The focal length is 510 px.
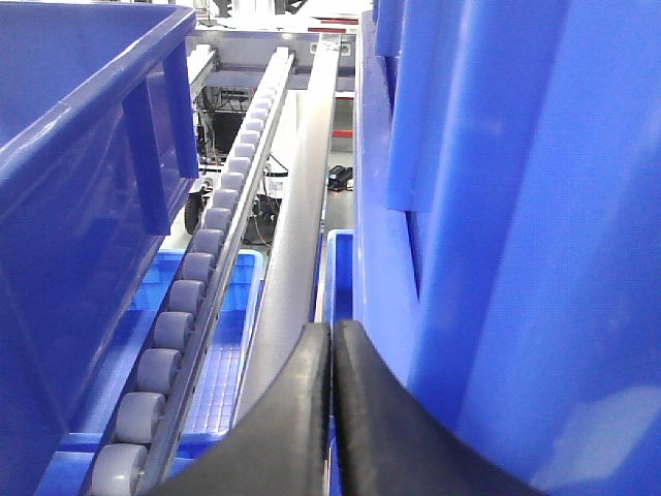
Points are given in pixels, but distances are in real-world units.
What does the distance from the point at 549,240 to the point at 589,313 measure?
0.047ft

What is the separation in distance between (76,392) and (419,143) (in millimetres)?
241

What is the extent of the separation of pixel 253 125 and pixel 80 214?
16.30 inches

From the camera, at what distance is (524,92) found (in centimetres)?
9.3

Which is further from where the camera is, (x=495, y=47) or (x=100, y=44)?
(x=100, y=44)

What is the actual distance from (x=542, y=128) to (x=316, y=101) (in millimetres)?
619

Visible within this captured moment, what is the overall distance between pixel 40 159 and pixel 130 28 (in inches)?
11.11

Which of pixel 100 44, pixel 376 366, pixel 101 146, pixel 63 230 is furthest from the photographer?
pixel 100 44

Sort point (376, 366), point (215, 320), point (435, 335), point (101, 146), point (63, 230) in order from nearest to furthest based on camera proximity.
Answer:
point (376, 366) → point (435, 335) → point (63, 230) → point (101, 146) → point (215, 320)

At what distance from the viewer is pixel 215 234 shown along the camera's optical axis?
18.02 inches

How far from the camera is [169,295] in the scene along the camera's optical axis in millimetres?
399

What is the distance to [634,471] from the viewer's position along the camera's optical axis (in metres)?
0.087

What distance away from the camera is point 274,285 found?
419 mm

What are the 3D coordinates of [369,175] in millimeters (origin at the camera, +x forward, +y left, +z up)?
(232, -17, 25)

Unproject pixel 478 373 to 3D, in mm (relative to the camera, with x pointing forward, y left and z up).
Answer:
(123, -35, -34)

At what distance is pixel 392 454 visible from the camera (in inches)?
2.65

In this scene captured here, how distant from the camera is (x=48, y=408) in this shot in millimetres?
265

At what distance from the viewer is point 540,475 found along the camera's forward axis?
0.340 ft

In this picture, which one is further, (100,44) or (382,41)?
(100,44)

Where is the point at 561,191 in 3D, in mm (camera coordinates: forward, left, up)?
(87, -39, 7)

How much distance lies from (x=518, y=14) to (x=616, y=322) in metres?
0.053

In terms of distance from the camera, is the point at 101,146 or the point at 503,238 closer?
the point at 503,238

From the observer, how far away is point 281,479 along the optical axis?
60 mm
